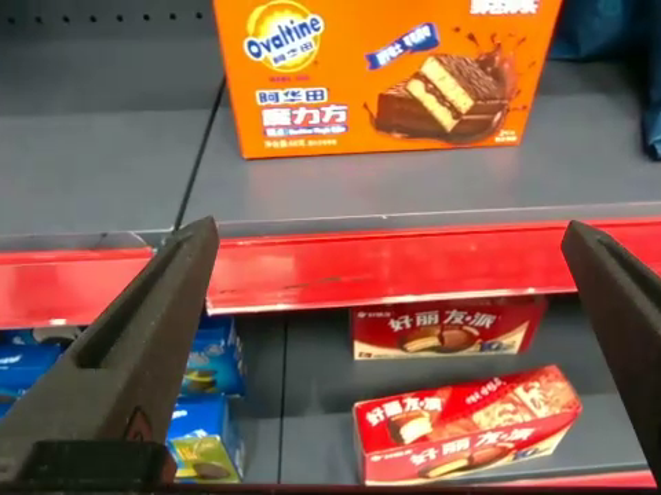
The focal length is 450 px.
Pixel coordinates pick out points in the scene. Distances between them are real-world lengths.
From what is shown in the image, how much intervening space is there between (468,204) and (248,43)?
138 mm

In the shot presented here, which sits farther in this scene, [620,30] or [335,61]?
[620,30]

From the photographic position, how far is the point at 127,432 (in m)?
0.075

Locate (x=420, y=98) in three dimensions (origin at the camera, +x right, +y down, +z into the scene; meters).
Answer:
(0.051, -0.084, 0.249)

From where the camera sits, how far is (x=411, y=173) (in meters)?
0.256

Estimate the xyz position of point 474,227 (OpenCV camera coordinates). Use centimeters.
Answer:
(7.5, -1.0, 22.9)

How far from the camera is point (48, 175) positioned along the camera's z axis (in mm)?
282

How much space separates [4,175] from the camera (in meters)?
0.286

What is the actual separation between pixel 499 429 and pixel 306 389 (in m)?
0.242

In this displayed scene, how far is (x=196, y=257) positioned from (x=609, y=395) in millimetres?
602

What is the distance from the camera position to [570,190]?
24.0cm

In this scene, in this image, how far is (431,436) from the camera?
17.28 inches

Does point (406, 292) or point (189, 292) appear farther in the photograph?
point (406, 292)

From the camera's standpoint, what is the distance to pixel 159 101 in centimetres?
34.0

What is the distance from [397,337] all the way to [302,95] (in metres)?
0.391

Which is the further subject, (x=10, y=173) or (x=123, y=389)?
(x=10, y=173)

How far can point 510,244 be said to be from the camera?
0.752 feet

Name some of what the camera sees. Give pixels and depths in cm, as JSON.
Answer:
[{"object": "orange wafer box", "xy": [384, 69], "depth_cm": 23.6}]
